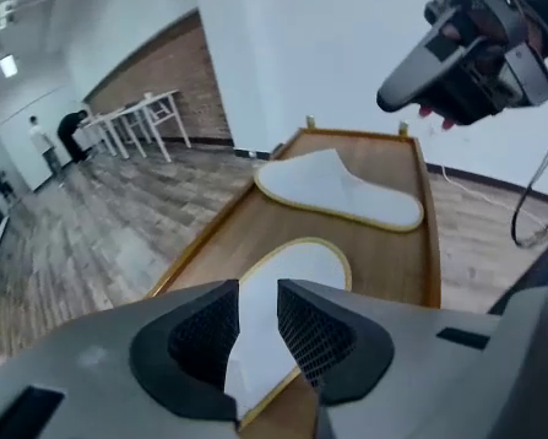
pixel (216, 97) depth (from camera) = 1.57 meters
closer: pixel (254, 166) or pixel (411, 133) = pixel (411, 133)
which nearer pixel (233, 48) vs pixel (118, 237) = pixel (233, 48)
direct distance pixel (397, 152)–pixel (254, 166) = 1.37 meters
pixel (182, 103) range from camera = 1.80 meters
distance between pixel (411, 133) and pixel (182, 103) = 2.35 meters
